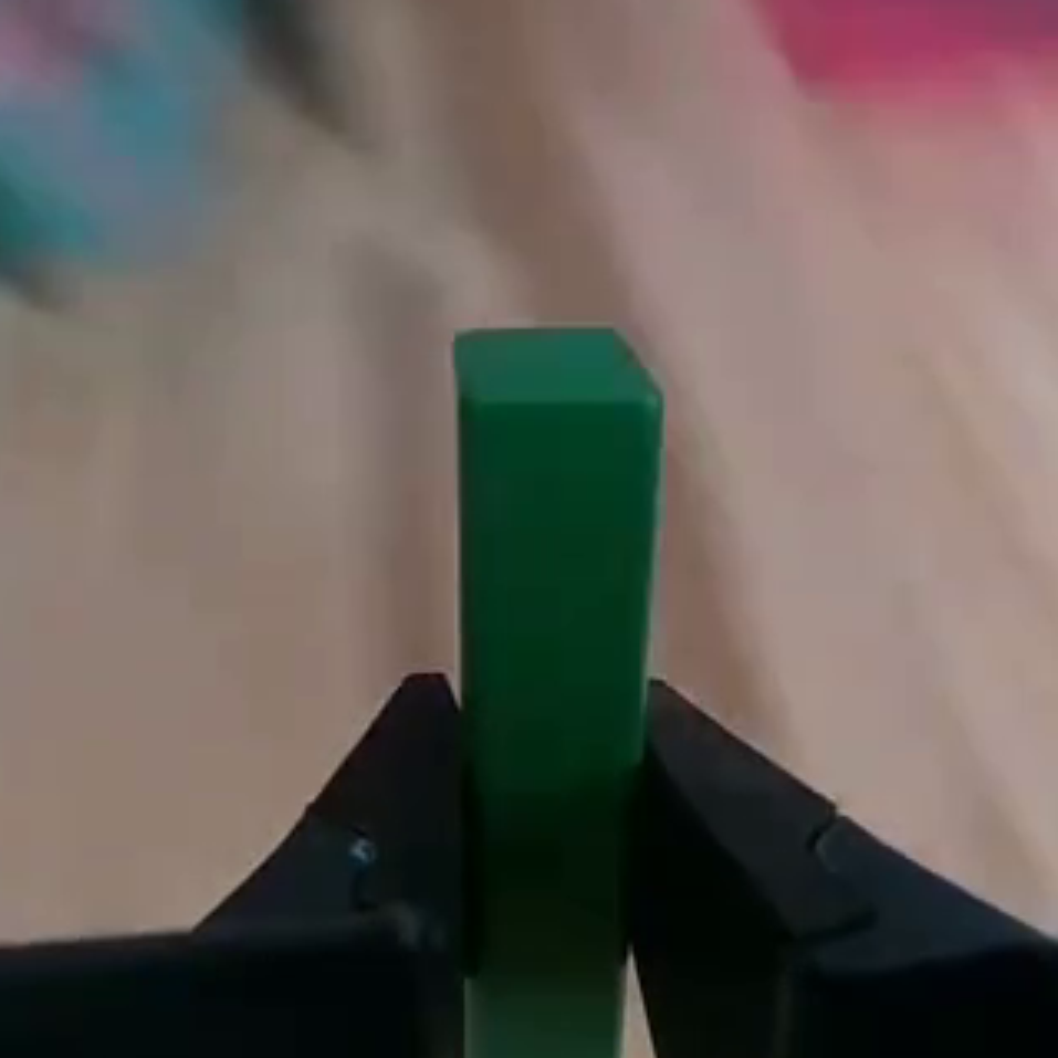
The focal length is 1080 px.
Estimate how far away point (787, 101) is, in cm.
35.9
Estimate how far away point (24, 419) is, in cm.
29.9
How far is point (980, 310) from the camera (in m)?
0.303
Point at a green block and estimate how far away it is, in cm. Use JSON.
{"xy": [552, 512], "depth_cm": 7.6}
